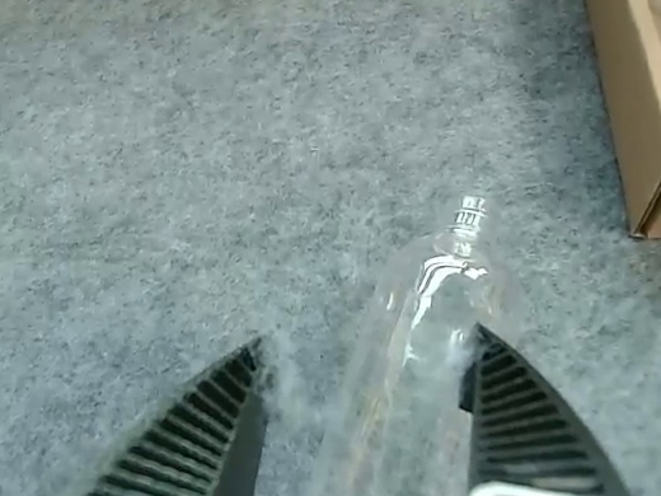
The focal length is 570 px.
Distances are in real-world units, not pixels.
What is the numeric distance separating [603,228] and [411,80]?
0.316 feet

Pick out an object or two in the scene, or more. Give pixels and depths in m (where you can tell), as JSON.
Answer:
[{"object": "clear topless bottle", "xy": [430, 302]}, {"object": "box", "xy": [659, 98], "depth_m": 0.166}]

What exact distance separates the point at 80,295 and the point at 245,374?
12.1 centimetres

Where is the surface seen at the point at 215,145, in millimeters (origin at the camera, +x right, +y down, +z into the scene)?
(-48, -43, 240)

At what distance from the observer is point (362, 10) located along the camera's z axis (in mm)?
268

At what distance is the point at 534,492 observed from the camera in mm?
81

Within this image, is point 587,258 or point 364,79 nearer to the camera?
point 587,258

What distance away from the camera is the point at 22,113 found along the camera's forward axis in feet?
0.888

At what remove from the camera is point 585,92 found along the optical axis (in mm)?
223

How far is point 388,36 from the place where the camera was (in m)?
0.257

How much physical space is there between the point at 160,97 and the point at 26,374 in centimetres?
13.3

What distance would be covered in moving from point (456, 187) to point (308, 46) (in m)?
0.103

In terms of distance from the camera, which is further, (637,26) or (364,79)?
(364,79)

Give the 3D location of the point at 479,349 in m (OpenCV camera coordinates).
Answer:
(0.032, 0.022, 0.126)

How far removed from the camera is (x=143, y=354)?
196 mm

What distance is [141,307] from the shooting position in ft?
0.674

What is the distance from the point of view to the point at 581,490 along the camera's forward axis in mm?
85

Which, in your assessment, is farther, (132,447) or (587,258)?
(587,258)
